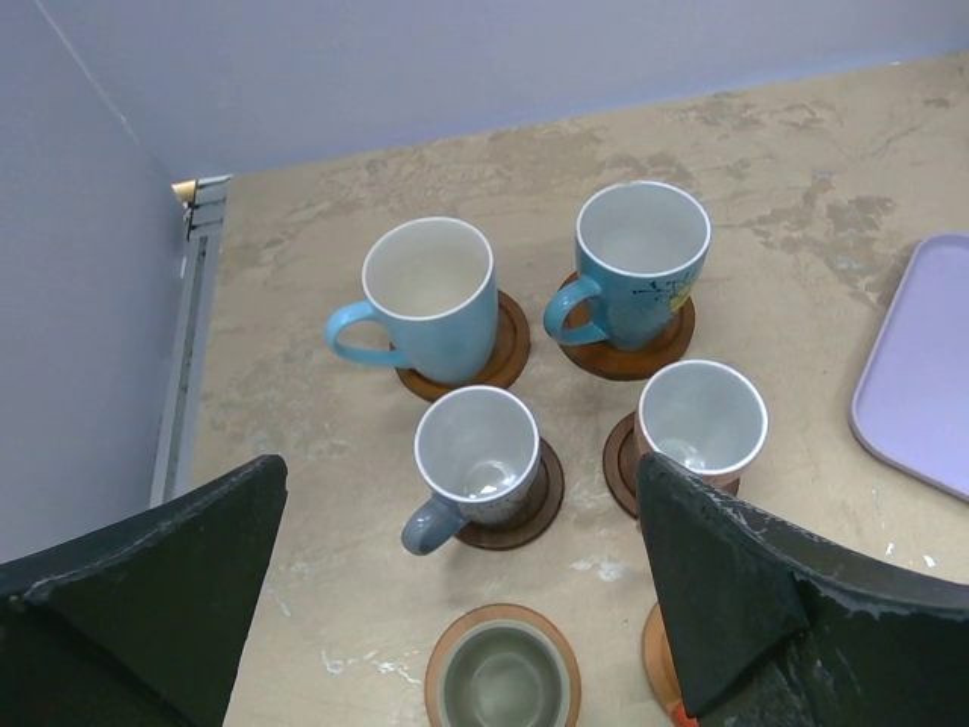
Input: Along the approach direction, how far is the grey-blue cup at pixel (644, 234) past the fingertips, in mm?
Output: 264 mm
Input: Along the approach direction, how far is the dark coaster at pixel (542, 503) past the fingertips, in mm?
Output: 116 mm
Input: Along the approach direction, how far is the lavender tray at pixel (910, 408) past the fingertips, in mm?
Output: 169 mm
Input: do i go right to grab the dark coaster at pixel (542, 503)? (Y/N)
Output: Y
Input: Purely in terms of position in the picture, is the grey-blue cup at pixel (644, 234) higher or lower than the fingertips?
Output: higher
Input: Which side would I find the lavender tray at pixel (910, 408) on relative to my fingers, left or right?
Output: right
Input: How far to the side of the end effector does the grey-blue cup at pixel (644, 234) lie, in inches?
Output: 4.6 in to the right
